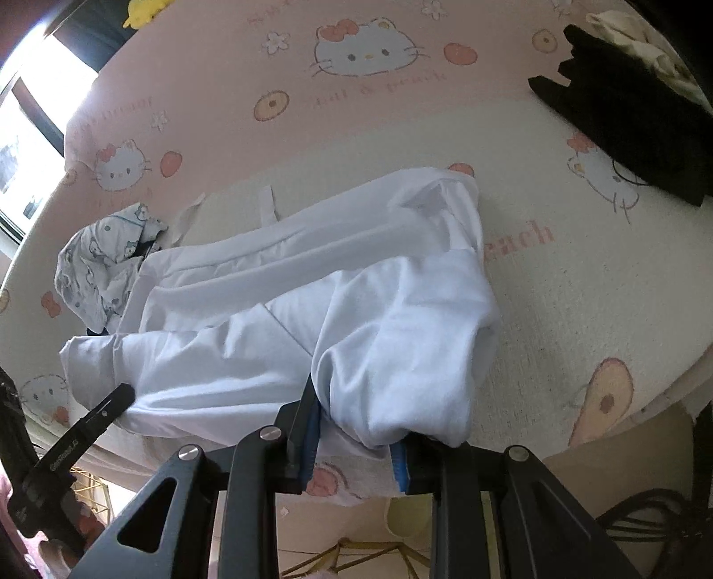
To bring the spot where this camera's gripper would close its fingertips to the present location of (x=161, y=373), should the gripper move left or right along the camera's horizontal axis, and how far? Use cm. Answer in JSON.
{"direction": "left", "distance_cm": 14.3}

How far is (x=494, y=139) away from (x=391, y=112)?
141 millimetres

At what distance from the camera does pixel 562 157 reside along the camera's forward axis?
0.197 m

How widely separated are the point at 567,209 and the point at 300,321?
0.769ft

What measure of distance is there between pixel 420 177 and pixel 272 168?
211 mm

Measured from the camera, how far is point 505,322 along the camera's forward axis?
6.38 inches

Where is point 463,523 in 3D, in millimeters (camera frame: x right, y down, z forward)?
(23, 48, 42)

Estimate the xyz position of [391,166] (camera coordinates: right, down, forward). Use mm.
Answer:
(36, -139, 252)

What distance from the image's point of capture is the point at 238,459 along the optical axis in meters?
0.061

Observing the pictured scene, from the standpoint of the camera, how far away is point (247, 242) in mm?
236

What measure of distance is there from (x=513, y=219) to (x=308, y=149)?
25.8 centimetres

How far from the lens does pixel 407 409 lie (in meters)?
0.073

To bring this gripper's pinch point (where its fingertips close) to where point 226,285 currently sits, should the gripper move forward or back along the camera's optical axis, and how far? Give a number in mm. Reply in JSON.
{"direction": "forward", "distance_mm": 87}

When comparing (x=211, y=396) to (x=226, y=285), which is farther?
(x=226, y=285)

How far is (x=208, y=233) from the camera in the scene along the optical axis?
0.994 feet

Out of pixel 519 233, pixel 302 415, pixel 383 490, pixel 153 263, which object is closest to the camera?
pixel 302 415

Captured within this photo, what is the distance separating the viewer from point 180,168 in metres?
0.369

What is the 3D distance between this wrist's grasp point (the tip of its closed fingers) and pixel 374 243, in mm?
105

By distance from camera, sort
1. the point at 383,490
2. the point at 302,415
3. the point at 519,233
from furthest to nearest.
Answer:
1. the point at 519,233
2. the point at 383,490
3. the point at 302,415

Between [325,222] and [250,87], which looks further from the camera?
[250,87]

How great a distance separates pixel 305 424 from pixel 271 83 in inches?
18.45

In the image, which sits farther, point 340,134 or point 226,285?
point 340,134

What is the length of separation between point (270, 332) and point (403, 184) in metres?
0.154

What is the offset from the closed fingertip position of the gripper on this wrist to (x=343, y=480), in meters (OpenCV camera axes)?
(-0.008, 0.070, 0.012)

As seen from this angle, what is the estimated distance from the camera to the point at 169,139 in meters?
0.345

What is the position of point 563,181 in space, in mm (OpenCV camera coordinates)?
(199, -118, 188)

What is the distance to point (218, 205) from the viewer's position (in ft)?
1.062
